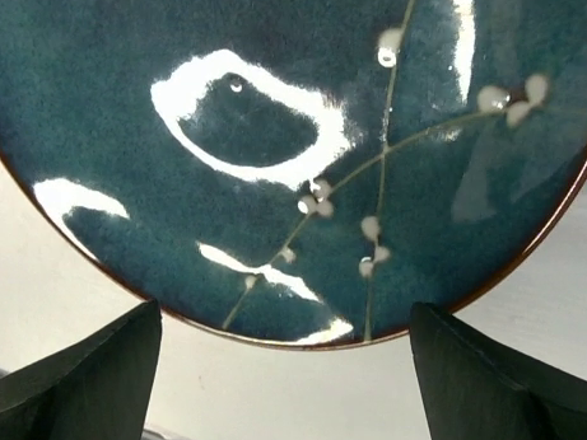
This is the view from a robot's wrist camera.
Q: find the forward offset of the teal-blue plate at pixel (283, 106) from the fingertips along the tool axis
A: about 6.8 cm
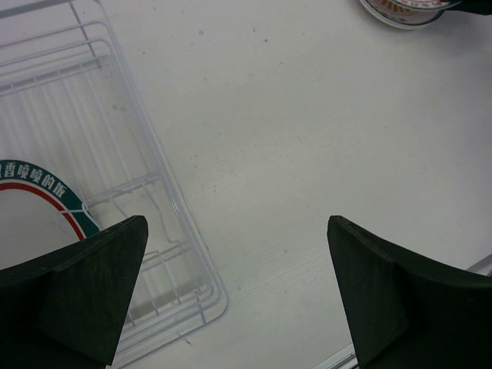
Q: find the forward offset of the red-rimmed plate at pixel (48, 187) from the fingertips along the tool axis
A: about 13.3 cm
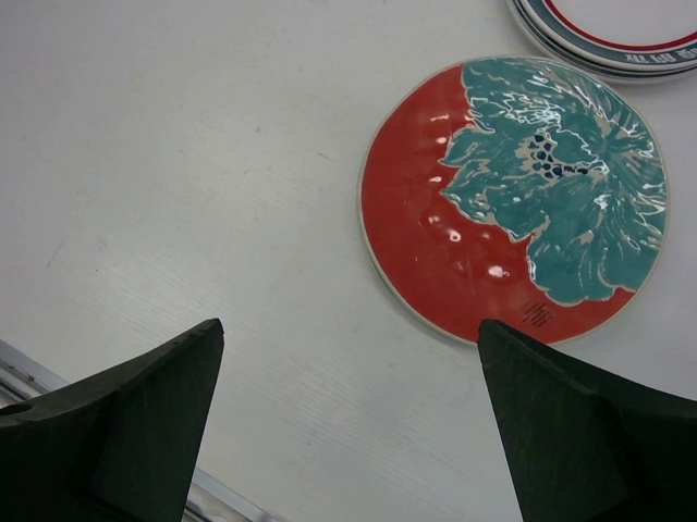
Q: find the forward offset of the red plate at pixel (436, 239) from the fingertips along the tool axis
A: about 13.8 cm
